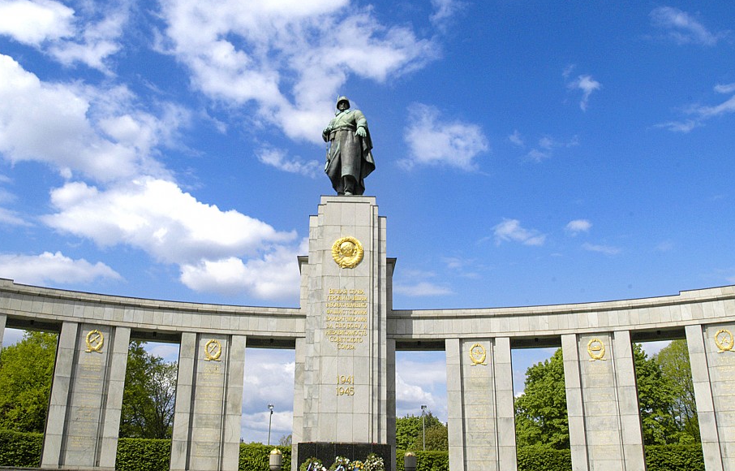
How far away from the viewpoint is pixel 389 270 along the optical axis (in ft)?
111

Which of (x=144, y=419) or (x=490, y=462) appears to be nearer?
(x=490, y=462)

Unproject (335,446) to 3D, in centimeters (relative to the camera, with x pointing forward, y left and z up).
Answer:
(2823, 138, -894)

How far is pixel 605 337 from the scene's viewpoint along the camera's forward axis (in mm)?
31598

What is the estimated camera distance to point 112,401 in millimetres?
30434

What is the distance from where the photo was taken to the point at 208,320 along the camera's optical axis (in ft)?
107

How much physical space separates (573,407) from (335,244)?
13.4 metres

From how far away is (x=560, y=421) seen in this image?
47.0m

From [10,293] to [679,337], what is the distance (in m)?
31.7

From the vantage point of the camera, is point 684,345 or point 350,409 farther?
point 684,345

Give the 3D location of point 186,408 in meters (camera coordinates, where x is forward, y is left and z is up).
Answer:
(30.90, 8.53, -8.09)

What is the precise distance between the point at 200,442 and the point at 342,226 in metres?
12.2

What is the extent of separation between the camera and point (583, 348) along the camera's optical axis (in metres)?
31.9

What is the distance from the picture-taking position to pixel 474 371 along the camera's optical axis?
106 feet

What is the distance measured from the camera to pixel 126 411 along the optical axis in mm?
47354

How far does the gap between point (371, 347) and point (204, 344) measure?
330 inches

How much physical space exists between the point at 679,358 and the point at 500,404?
25.8m

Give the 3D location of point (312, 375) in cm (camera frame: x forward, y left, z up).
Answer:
(3027, 252, -641)

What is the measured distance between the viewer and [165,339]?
33.3m

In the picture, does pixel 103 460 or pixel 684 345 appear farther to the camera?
pixel 684 345

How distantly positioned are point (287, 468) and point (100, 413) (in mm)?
9415
